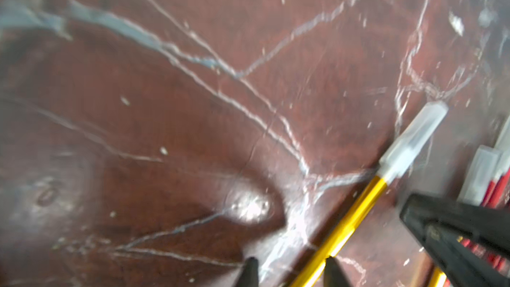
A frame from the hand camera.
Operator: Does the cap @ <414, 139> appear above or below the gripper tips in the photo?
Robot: above
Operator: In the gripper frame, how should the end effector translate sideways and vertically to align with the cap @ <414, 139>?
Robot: 6.7 cm to the right, 2.6 cm up
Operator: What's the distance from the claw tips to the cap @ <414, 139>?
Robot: 8.7 cm
